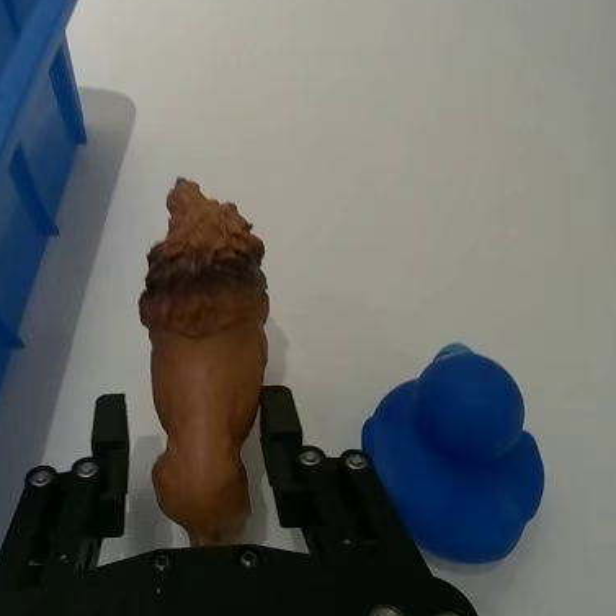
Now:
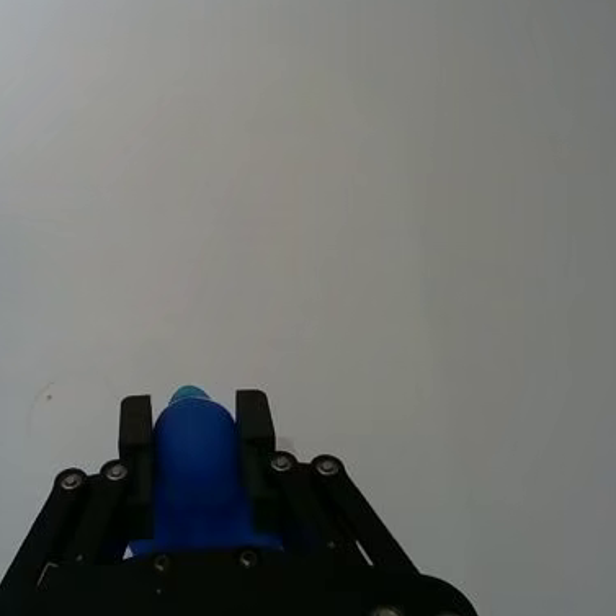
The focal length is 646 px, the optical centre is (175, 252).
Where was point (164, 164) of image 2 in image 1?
[336, 115]
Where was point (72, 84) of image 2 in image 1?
[236, 24]
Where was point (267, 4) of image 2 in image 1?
out of view
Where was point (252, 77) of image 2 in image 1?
[424, 36]
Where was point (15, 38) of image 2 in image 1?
out of view
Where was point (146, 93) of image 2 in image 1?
[313, 41]
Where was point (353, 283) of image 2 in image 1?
[538, 255]
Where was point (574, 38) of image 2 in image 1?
out of view
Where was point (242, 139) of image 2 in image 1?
[416, 98]
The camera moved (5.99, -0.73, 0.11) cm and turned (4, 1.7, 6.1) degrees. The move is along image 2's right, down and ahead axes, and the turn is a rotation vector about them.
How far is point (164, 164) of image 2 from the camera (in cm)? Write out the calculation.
Match in image 1: (336, 115)
Lens distortion: small
Corrected for the turn = (336, 115) rotated by (-4, -1.7, -6.1) degrees = (301, 147)
Disparity in x = 301 - 164 = 137 px
Pixels from centre = 301 - 175 = 126 px
Depth = (focal length * move right - pixels from centre * move ahead) / disparity = (646 * 5.99 - 126 * 0.11) / 137 = (3869.54 - 13.86) / 137 = 3855.68 / 137 = 28.1 cm
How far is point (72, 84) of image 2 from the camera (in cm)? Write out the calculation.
Match in image 1: (236, 24)
Lens distortion: small
Corrected for the turn = (236, 24) rotated by (-4, -1.7, -6.1) degrees = (194, 70)
Disparity in x = 194 - 72 = 122 px
Pixels from centre = 194 - 175 = 19 px
Depth = (focal length * move right - pixels from centre * move ahead) / disparity = (646 * 5.99 - 19 * 0.11) / 122 = (3869.54 - 2.09) / 122 = 3867.45 / 122 = 31.7 cm
